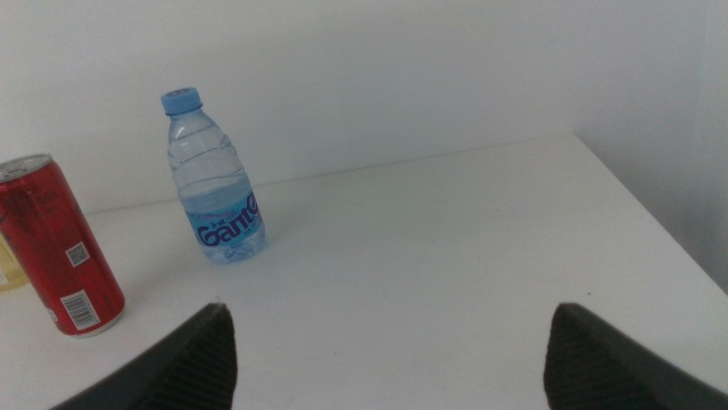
The TCP must translate sideways to align with the can at 57,256, by 25 centimeters left.
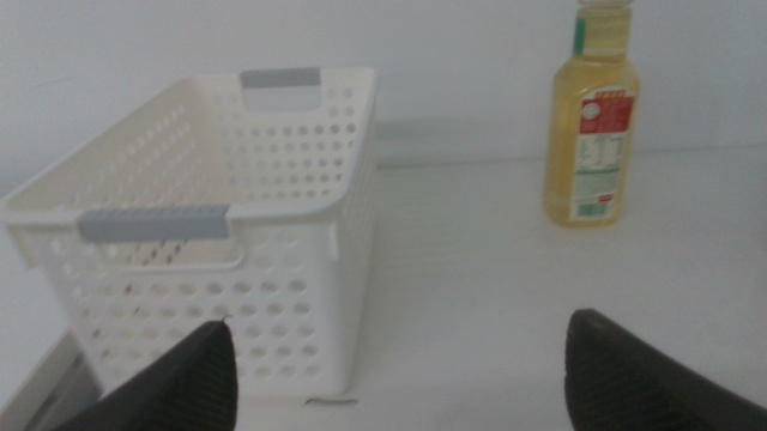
The TCP must translate sideways to align with the basket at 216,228, by 8 centimeters left.
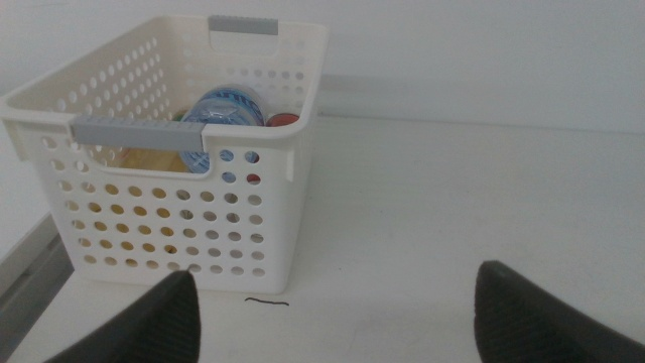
The TCP must translate sideways to align with the dustbin at 172,227, by 10 centimeters left.
